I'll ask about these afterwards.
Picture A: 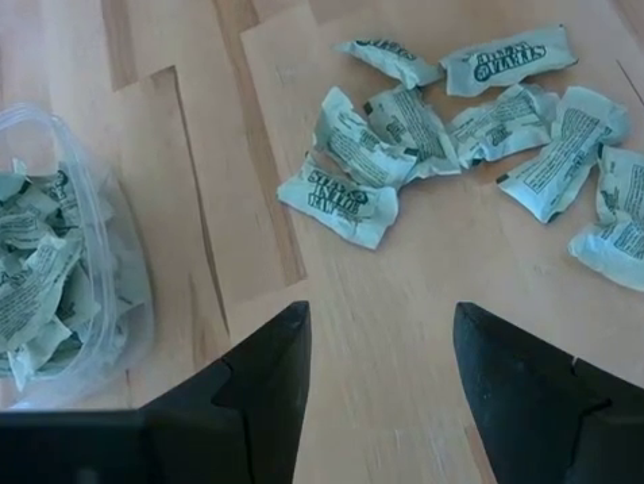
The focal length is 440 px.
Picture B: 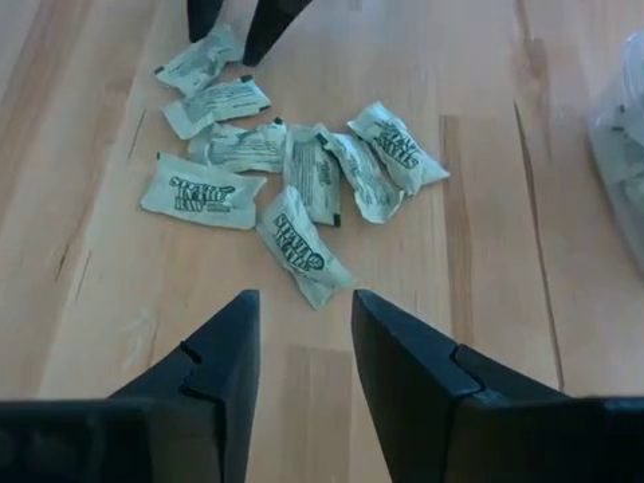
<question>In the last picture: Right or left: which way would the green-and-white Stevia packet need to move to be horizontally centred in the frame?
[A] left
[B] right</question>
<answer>B</answer>
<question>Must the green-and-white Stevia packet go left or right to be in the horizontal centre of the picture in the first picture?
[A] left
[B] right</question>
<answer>A</answer>
